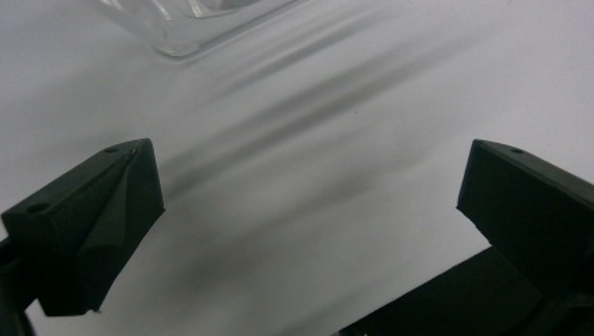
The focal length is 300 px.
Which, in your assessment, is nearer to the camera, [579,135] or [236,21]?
[236,21]

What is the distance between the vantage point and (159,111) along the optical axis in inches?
3.84

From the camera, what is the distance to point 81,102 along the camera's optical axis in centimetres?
9.3

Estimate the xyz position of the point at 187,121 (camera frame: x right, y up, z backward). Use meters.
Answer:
(-0.036, 0.015, -0.100)

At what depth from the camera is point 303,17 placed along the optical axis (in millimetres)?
101

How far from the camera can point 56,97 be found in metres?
0.091

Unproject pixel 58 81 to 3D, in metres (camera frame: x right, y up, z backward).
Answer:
(-0.072, 0.026, -0.091)

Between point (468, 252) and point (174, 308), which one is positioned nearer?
point (174, 308)

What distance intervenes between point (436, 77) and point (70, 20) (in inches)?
4.79

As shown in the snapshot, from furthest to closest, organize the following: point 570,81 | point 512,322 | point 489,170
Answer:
point 512,322, point 570,81, point 489,170

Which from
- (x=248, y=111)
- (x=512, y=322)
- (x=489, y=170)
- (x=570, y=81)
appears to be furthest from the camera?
(x=512, y=322)

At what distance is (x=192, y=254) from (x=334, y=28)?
3.68 inches

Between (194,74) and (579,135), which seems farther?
(579,135)

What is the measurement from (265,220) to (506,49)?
11.3cm

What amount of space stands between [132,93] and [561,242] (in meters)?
0.118

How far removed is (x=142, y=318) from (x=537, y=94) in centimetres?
17.7

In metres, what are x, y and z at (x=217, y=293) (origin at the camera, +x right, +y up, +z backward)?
(-0.029, -0.047, -0.114)

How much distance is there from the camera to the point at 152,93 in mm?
96

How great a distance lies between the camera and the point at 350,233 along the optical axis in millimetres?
119

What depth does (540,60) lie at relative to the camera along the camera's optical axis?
119 millimetres

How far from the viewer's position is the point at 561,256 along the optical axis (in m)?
0.063

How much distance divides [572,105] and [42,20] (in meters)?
0.194

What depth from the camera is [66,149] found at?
9.4 centimetres
